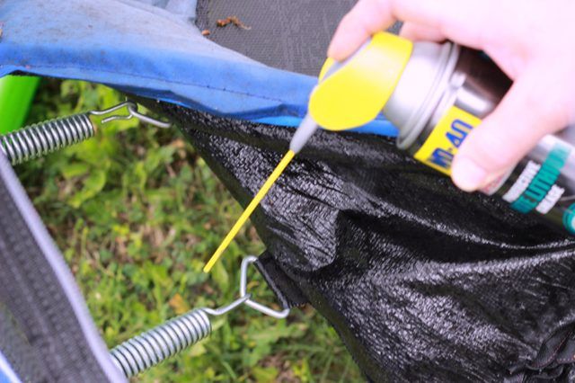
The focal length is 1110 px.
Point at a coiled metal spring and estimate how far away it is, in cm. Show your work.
Pixel: (181, 331)
Edge pixels: (117, 365), (250, 297)
Apparent span = sqrt((250 - 117)^2 + (365 - 297)^2) = 149 px
Real span ≈ 8.9 cm
Depth = focal length * real span / apparent span = 1110 * 8.9 / 149 = 66.3 cm
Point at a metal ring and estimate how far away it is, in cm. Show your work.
Pixel: (252, 302)
Edge pixels: (242, 261), (277, 318)
Apparent span = sqrt((277 - 242)^2 + (318 - 261)^2) = 67 px
Real span ≈ 4.3 cm
Depth = focal length * real span / apparent span = 1110 * 4.3 / 67 = 71.2 cm
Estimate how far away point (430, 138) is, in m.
0.557
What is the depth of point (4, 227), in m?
0.530
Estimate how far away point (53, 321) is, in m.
0.521
